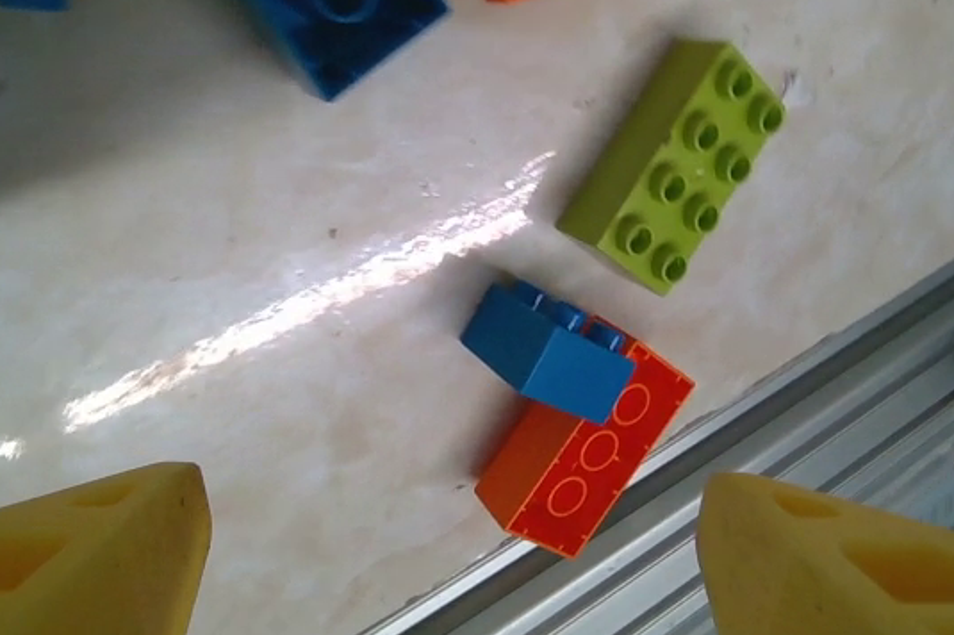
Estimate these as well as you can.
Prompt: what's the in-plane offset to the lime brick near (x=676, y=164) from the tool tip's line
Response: right: 5.8 cm, then up: 1.1 cm

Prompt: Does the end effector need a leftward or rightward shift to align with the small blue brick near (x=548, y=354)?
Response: right

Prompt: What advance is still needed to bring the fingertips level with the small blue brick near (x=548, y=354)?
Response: 7.0 cm

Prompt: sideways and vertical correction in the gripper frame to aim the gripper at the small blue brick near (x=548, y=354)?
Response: right: 2.2 cm, then down: 2.5 cm

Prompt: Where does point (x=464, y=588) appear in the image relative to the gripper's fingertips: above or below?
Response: below

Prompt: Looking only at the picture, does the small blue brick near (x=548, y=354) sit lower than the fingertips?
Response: no

